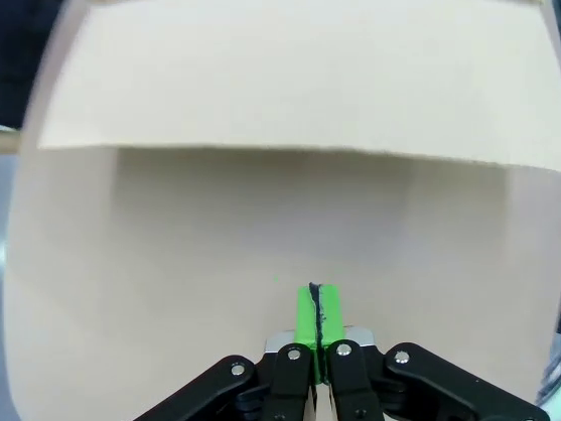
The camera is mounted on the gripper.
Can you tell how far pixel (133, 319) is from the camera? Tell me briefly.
I'd say 31.5 cm.

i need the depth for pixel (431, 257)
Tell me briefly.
Pixel (431, 257) sits about 27.6 cm away.

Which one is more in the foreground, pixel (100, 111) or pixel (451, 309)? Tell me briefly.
pixel (100, 111)

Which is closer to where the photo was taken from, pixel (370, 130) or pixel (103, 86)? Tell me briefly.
It looks like pixel (370, 130) is nearer.

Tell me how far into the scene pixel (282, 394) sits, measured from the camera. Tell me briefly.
Looks like 8.8 cm.

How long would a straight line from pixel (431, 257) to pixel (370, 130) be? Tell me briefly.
Around 15.9 cm, point to point.

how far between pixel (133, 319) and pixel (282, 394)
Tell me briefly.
Roughly 27.2 cm.

